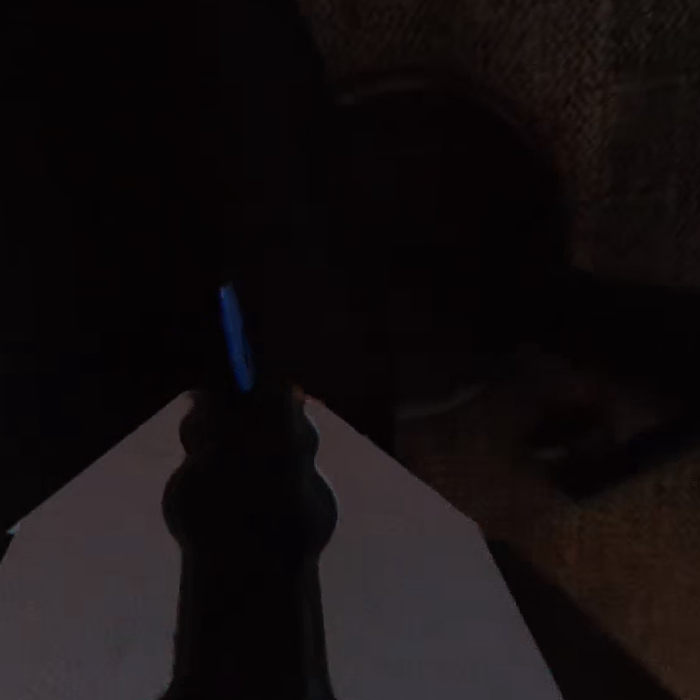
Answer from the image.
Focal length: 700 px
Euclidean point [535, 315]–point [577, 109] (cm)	37.1
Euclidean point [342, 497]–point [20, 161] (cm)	9.3
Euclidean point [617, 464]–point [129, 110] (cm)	48.3
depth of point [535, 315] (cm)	21.9
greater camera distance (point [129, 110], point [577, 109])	point [577, 109]
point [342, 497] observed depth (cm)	10.2
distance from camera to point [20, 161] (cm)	13.7
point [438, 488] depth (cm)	60.5
